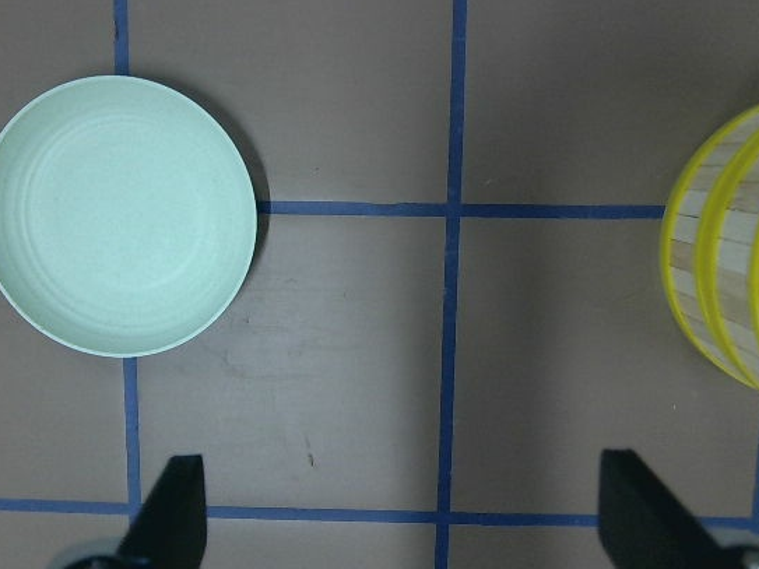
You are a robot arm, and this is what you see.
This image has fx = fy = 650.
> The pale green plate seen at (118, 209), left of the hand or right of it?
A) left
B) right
A
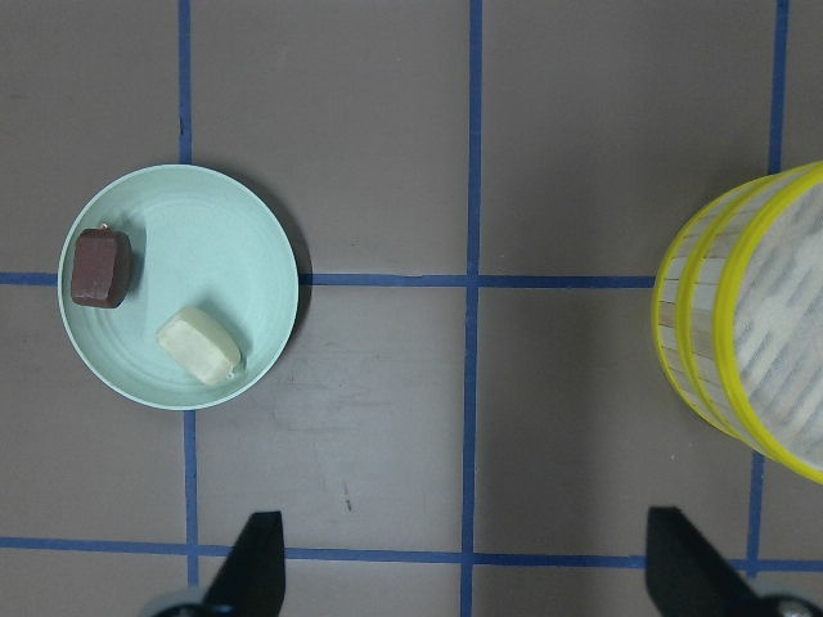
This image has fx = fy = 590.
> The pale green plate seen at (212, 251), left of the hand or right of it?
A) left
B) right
A
